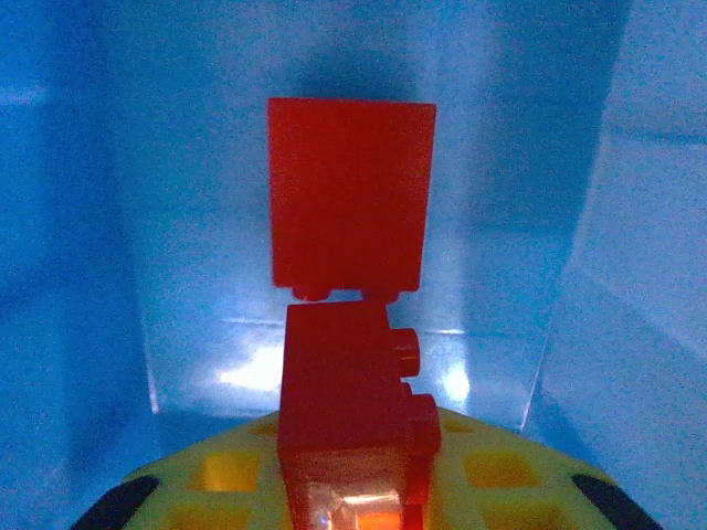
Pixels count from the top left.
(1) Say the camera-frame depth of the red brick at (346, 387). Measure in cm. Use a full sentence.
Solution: Looking through the camera, the red brick at (346, 387) is about 7.1 centimetres away.
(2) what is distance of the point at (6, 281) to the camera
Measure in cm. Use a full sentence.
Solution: By my estimate, the point at (6, 281) is 8.1 centimetres from the camera.
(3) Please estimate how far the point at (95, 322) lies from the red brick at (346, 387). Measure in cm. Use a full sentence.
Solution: The vector from the point at (95, 322) to the red brick at (346, 387) has a length of 7.6 centimetres.
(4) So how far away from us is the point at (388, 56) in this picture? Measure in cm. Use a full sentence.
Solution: The point at (388, 56) has a depth from the camera of 10.5 centimetres.
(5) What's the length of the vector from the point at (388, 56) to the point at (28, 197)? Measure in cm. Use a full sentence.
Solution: Going straight from the point at (388, 56) to the point at (28, 197) covers 8.5 centimetres.
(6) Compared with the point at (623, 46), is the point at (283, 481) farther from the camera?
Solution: no
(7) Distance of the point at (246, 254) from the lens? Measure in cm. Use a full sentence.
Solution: The z-distance from the camera to the point at (246, 254) is 12.4 centimetres.
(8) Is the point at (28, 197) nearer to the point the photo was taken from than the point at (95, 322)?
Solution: yes
